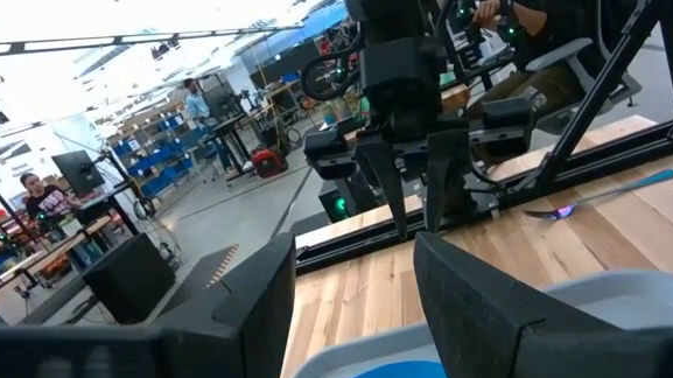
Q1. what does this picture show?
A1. it's a tilted view from a robot gripper over a wooden table, facing another black robot arm in a busy workshop.

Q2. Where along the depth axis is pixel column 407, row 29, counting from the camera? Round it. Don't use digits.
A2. thirty-two centimetres

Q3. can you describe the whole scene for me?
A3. a robot's dark gripper fingers are in the foreground over a wooden tabletop, with a pale grey container holding something blue below them and a shiny utensil off to the right. another black robot arm with a gripper is across the table, near a seated person. behind that is a big bright workshop with shelves, monitors and a couple more people, all tilted at an angle.

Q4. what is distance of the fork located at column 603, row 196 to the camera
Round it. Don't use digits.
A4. fifty-seven centimetres

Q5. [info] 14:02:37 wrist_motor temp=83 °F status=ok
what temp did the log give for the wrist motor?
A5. the log gave 83 °F for the wrist motor.

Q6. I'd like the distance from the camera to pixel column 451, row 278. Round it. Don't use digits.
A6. eight centimetres

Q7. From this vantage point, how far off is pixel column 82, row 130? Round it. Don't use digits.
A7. four hundred sixty-four centimetres

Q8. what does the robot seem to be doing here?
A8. it looks like it's handling tableware around a grey container, though the exact task isn't clear.

